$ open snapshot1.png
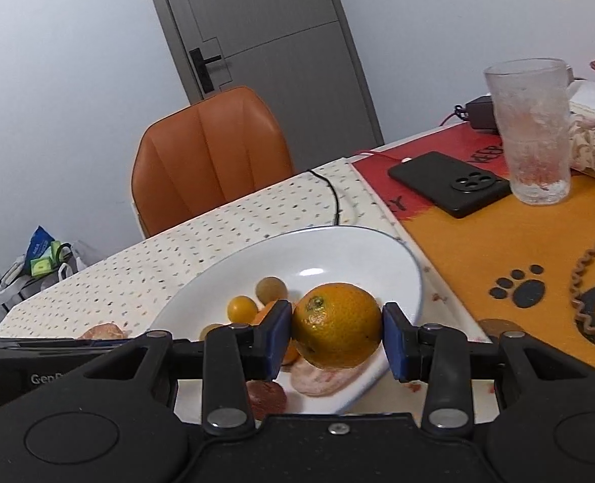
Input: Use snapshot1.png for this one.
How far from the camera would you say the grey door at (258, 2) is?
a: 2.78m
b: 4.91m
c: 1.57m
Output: c
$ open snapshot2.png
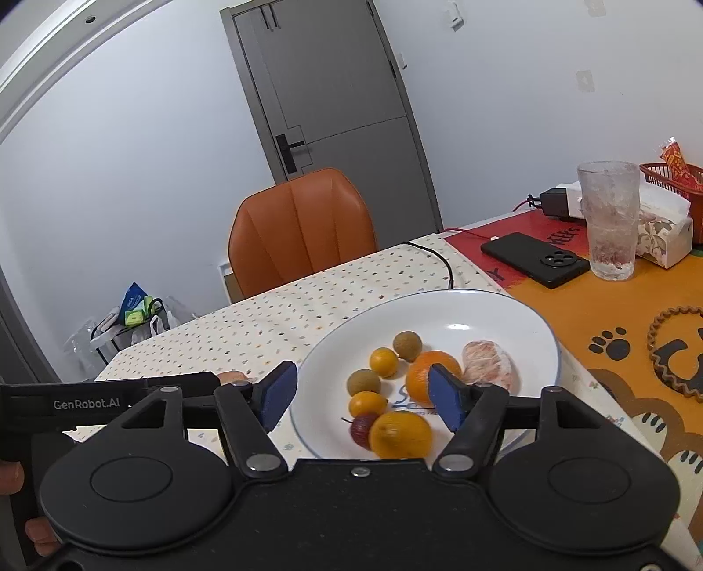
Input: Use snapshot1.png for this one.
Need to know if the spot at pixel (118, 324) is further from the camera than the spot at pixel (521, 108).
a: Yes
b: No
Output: a
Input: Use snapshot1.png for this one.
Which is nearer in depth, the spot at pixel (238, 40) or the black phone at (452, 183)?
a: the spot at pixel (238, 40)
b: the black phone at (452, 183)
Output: b
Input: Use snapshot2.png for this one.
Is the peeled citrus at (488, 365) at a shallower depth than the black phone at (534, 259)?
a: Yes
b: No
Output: a
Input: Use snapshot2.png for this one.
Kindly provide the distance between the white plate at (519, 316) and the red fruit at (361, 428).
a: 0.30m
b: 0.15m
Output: b
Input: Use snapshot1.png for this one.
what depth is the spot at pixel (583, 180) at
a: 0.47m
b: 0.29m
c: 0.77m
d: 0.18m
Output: b
